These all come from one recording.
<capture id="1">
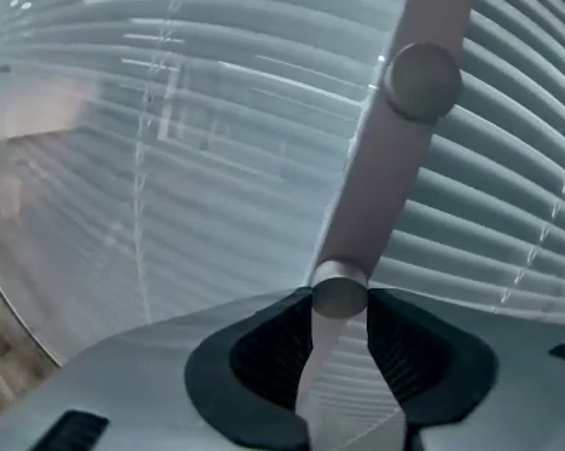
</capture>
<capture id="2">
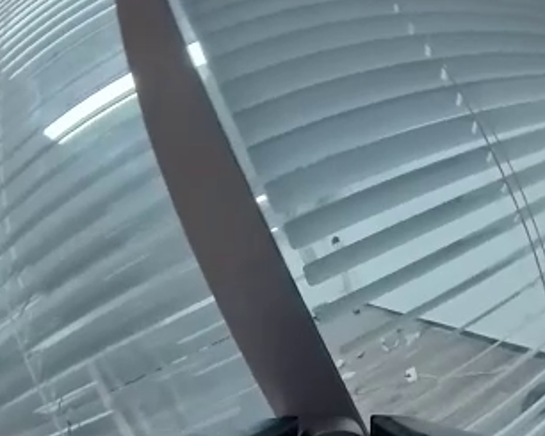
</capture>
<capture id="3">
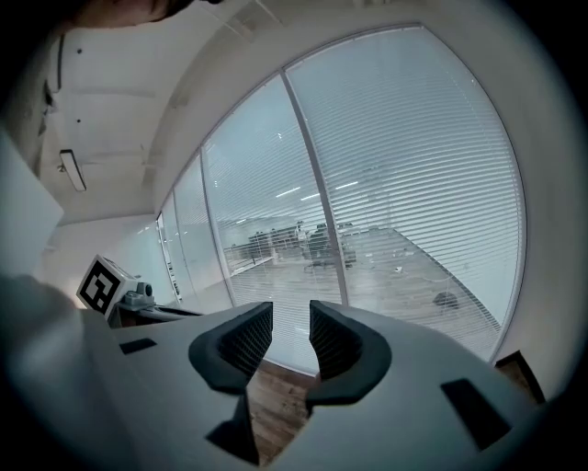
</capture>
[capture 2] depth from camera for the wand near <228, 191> 11.5 cm.
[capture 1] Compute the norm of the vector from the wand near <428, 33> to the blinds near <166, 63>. My estimate is 16.4 cm.
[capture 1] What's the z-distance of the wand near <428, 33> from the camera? It's about 5.9 cm away.
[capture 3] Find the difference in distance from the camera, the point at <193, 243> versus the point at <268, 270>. Depth difference is 58.2 cm.
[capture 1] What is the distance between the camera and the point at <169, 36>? 11.3 cm, roughly.
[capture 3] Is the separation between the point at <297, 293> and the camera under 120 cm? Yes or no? Yes.
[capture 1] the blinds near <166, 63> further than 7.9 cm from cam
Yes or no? Yes.
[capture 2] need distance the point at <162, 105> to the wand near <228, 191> Around 5.8 cm, point to point.
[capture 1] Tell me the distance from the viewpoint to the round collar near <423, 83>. 6.0 cm or so.
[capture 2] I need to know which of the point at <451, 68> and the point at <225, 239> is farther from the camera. The point at <451, 68> is farther.
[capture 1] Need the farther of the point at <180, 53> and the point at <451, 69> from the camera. I think the point at <180, 53>.
